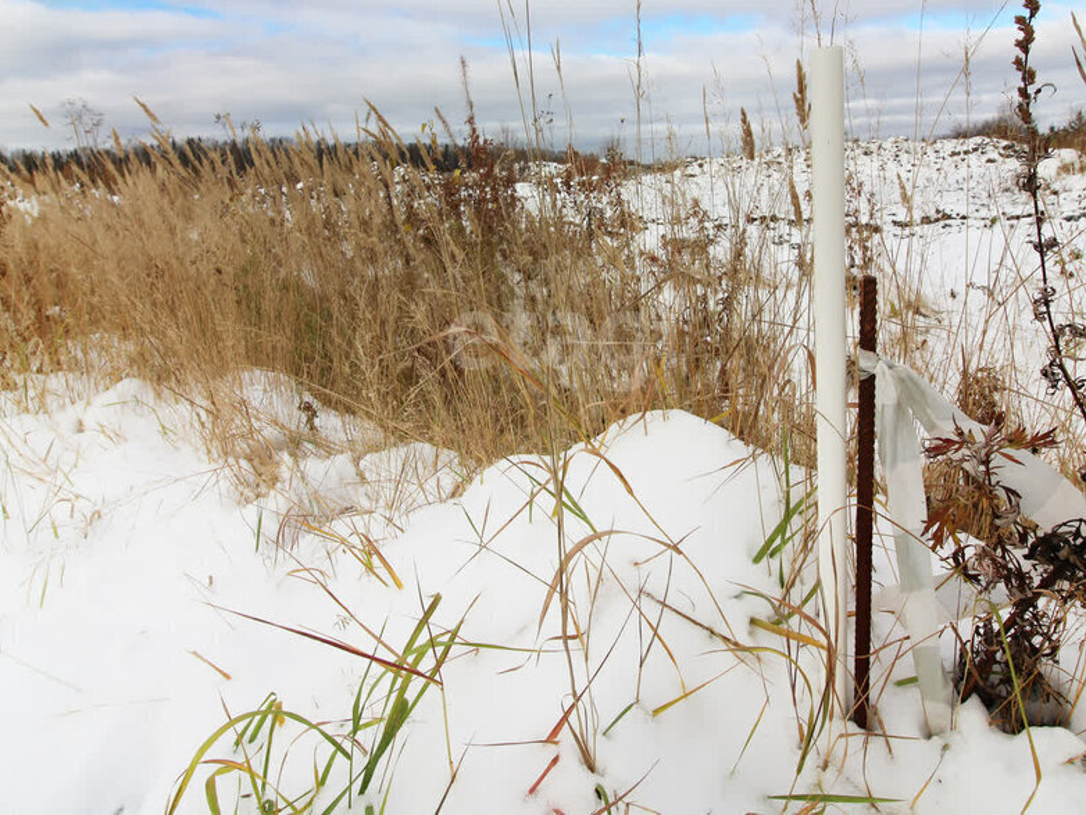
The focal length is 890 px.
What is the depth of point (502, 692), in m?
1.421
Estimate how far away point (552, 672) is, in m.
1.426
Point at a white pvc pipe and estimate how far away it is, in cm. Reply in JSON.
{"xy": [829, 353], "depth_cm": 115.6}
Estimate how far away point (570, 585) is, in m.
1.537
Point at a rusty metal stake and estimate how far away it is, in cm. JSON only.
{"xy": [864, 510], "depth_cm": 120.5}
